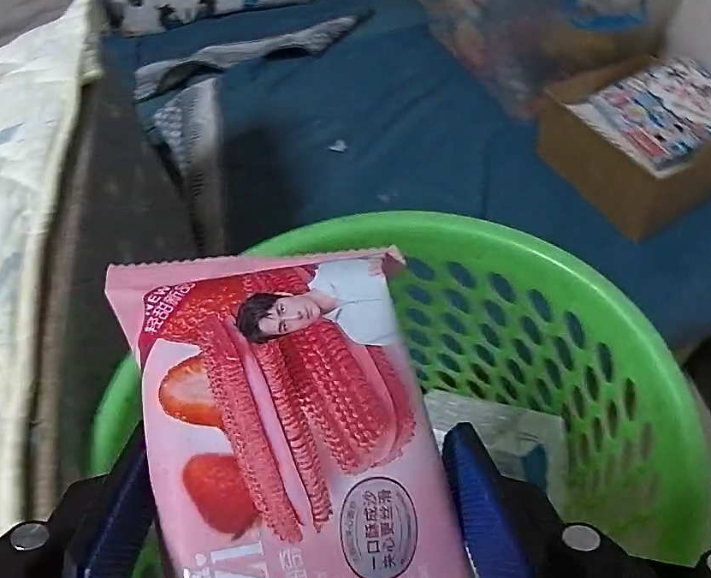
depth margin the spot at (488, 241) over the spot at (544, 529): 18.1 centimetres
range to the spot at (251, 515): 8.5 centimetres
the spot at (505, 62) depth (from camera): 73.0 centimetres
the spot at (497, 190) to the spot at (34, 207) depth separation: 40.2 centimetres
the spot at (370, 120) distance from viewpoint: 79.9 centimetres
